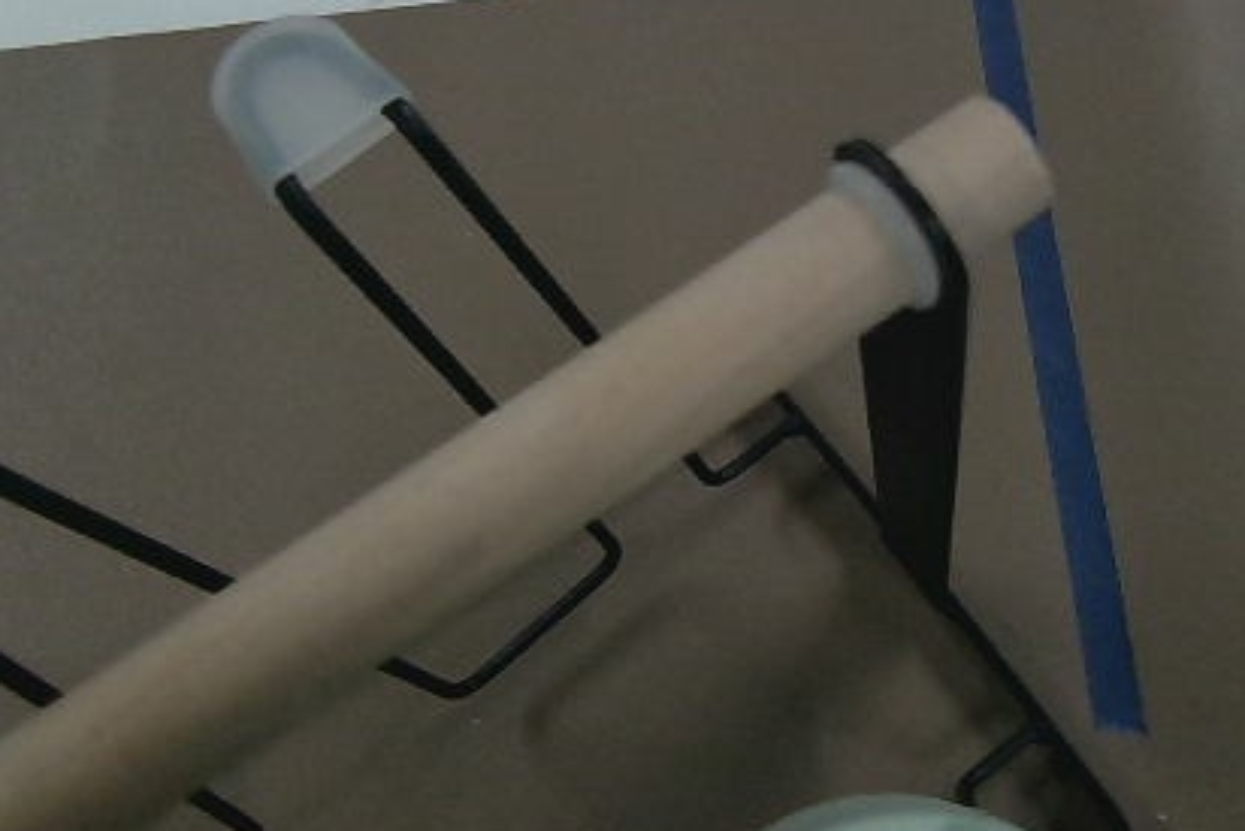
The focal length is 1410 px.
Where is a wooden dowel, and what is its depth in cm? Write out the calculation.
Position in the image: (406, 560)
Edge pixels: (311, 533), (392, 650)
Apparent span = √((392 − 311)² + (650 − 533)²) = 142 px
Actual span ≈ 1.3 cm
Depth = focal length × actual span / apparent span = 1410 × 1.3 / 142 = 12.9 cm
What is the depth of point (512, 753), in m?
0.29
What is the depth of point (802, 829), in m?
0.15
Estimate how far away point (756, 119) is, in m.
0.35
